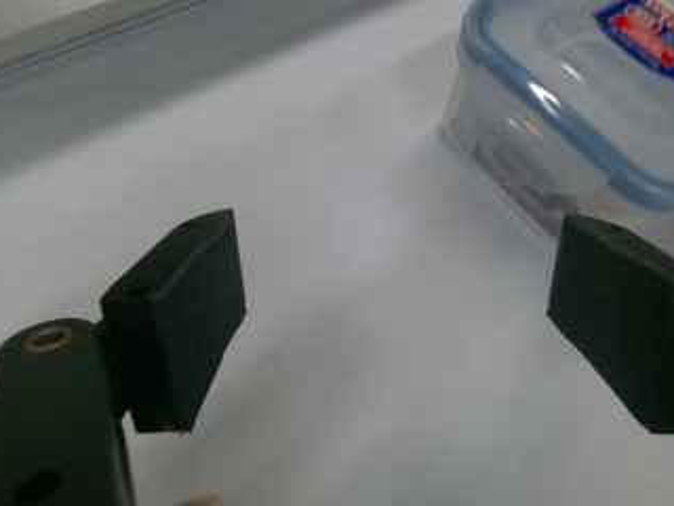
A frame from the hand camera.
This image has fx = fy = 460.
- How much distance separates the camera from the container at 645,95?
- 12.9 centimetres
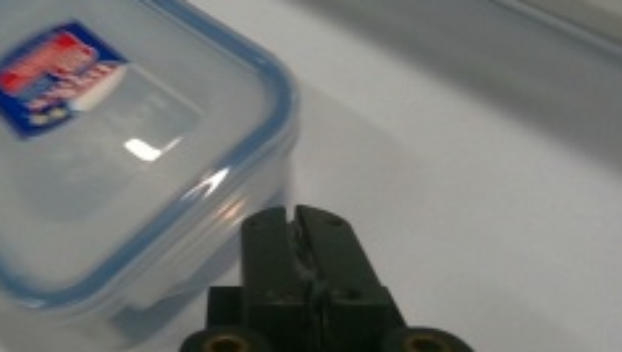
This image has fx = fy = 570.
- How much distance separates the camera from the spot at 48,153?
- 14.0 centimetres
